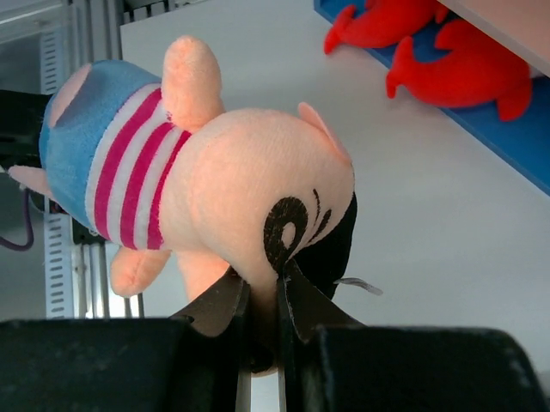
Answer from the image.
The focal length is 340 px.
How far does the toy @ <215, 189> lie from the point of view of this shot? Maybe 4.2 inches.
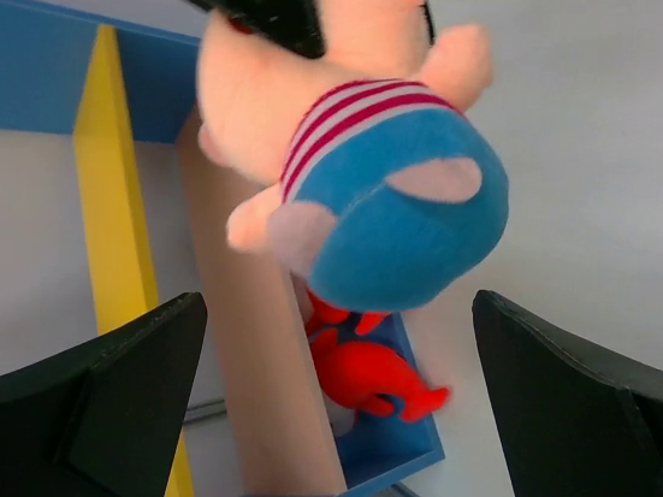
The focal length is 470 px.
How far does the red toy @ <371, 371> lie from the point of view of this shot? Maybe 19.4 inches.
